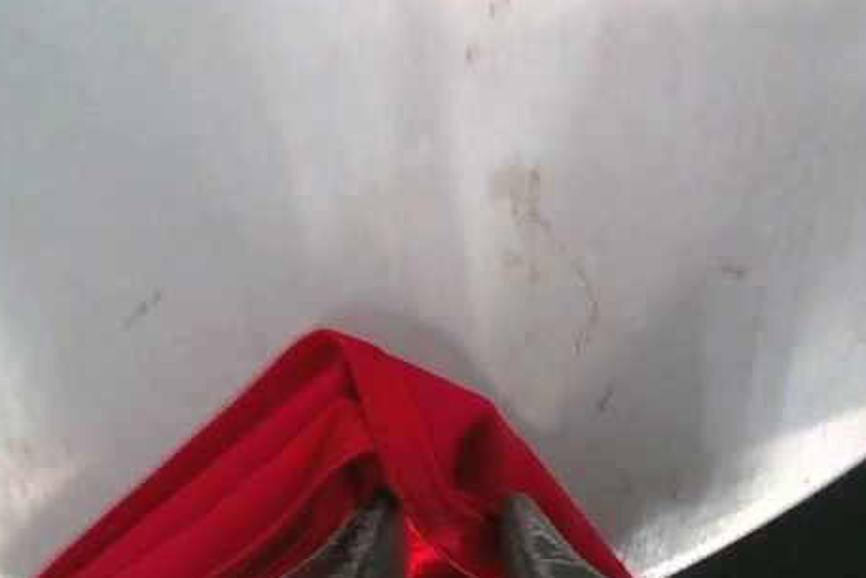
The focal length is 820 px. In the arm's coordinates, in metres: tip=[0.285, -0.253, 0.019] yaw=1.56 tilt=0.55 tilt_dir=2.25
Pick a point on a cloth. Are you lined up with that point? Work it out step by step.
Cloth: pixel (351, 425)
Going straight down, the gripper lands at: (444, 507)
Offset right in the picture ≈ -0.016 m
Offset up in the picture ≈ 0.023 m
Picture right, in the arm's axes = (cos(yaw), sin(yaw)) = (cos(1.56), sin(1.56)) = (0.011, 1.000)
Picture up, in the arm's axes = (-sin(yaw), cos(yaw)) = (-1.000, 0.011)
Move = offset right × picture right + offset up × picture up = -0.016 × (0.011, 1.000) + 0.023 × (-1.000, 0.011) = (-0.023, -0.016) m
Target = tip + move = (0.285, -0.253) + (-0.023, -0.016) = (0.262, -0.269) m
Distance to move = √((-0.023)² + (-0.016)²) = 0.028 m
Lined up (within 0.02 m)? 0.028 ≥ 0.02, so no
